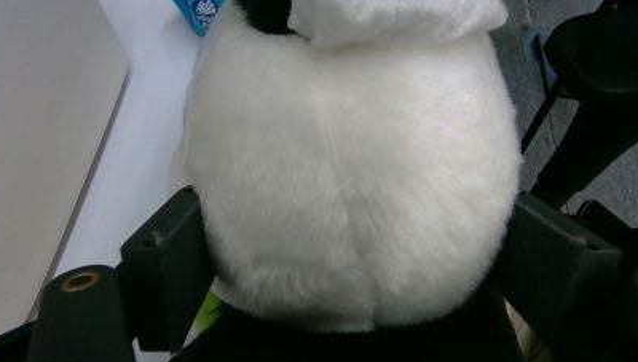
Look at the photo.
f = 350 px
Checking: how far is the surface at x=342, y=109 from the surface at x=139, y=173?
approximately 8.4 inches
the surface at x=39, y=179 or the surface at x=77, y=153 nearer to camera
the surface at x=39, y=179
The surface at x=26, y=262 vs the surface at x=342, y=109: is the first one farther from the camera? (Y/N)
Y
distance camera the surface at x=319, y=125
approximately 3.2 inches
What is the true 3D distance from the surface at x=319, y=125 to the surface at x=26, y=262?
approximately 8.0 inches
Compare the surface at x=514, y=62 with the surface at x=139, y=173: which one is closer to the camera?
the surface at x=139, y=173
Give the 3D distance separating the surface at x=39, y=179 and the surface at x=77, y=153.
approximately 1.3 inches
